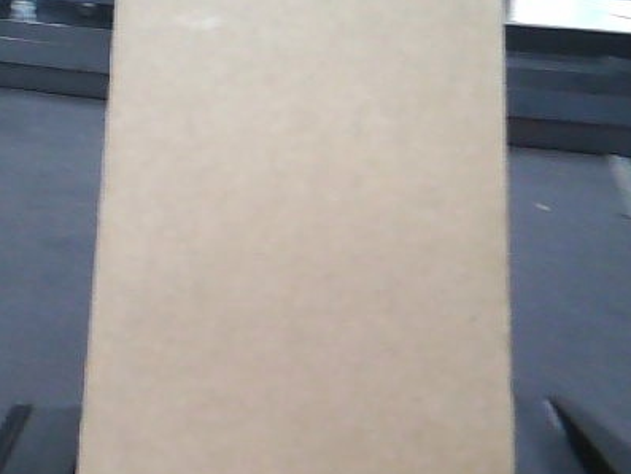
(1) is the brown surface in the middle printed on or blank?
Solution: it looks blank, with no printing on it.
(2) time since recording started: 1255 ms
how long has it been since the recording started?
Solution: 1255 ms
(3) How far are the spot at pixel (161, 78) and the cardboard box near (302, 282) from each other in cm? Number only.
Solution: 2.8
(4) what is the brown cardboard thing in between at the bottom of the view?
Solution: the two dark gripper tips
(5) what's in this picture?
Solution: a plain brown cardboard-looking box or panel fills the middle of the view, in front of a dark grey-blue surface with dark gripper tips at the bottom corners.
